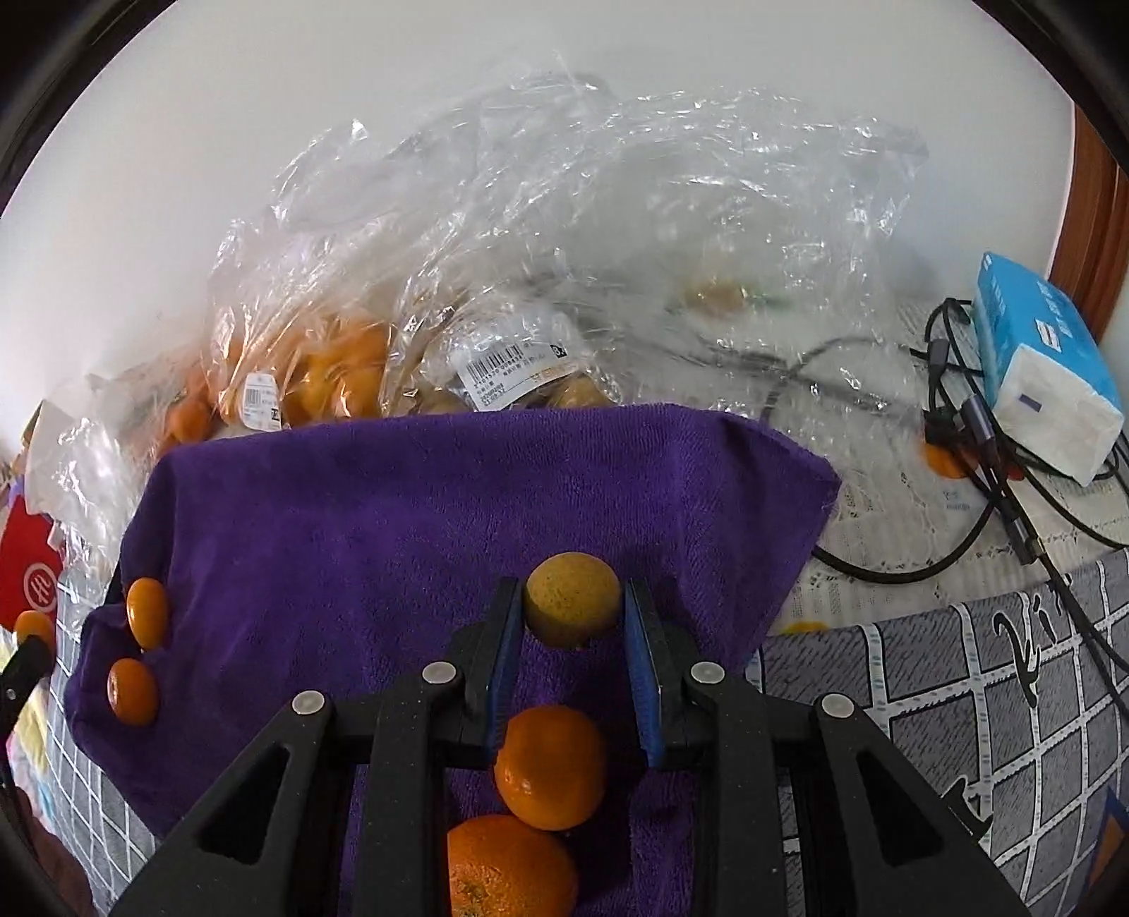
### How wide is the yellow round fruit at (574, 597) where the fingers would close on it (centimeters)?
2.6 cm

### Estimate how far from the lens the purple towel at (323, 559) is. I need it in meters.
0.168 m

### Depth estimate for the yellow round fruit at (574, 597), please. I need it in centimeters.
10.7 cm

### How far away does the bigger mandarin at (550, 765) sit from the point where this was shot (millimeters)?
89 mm

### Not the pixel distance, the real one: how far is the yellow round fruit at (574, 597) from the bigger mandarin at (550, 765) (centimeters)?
4.4 cm

